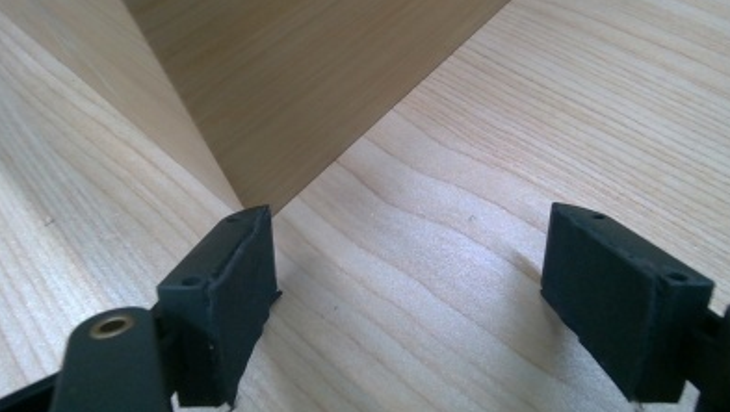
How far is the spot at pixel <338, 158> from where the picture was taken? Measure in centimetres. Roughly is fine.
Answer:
Along the camera's viewing axis, the spot at pixel <338, 158> is 12cm out.
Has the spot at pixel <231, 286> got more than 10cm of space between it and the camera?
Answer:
no
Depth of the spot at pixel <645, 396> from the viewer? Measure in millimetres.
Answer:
The spot at pixel <645, 396> is at a depth of 63mm.
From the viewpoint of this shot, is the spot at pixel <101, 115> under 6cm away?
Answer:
no
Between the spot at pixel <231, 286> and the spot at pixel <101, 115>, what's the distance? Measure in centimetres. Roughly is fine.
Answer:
From the spot at pixel <231, 286> to the spot at pixel <101, 115> it is 10cm.
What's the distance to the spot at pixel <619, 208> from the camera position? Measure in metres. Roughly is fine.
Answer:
Looking through the camera, the spot at pixel <619, 208> is about 0.11m away.
